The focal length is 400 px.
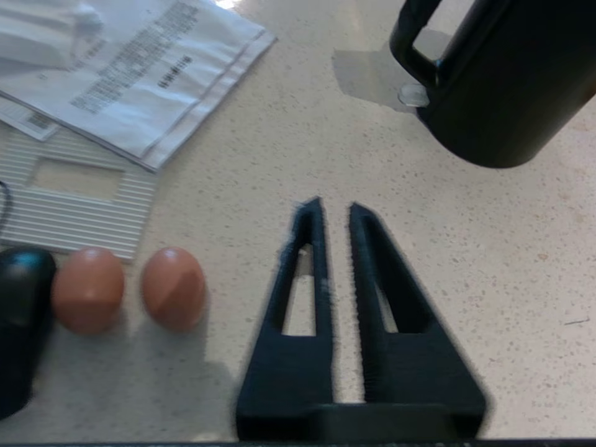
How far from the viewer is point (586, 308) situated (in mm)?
342

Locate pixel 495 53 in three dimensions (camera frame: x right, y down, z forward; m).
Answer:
(0.154, -0.133, 0.314)

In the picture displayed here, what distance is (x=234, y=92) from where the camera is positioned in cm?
39.9

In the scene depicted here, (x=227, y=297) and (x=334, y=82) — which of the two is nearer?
(x=227, y=297)

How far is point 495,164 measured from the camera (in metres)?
0.391

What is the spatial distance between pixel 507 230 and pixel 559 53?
0.495 ft

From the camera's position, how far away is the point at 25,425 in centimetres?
25.7

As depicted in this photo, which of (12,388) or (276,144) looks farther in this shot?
(276,144)

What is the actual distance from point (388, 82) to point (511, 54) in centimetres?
14.3

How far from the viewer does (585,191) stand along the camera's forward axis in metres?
0.398

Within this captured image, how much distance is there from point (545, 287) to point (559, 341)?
0.046m

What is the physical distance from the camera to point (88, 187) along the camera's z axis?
0.330 m

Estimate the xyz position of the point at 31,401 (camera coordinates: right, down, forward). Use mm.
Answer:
(-177, 118, 263)

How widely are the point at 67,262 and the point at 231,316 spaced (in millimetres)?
119

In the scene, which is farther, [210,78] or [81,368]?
[210,78]

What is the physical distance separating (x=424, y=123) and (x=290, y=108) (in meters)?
0.138

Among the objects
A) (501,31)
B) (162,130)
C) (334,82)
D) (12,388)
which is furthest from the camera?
(334,82)

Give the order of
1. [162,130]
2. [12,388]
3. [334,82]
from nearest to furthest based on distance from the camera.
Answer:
[12,388], [162,130], [334,82]

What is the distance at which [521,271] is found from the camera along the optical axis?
0.350 metres

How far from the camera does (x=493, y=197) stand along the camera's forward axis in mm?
382

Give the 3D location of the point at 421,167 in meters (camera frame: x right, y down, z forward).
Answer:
(0.118, -0.053, 0.386)

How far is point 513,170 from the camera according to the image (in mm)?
399

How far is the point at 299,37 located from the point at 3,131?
0.990ft
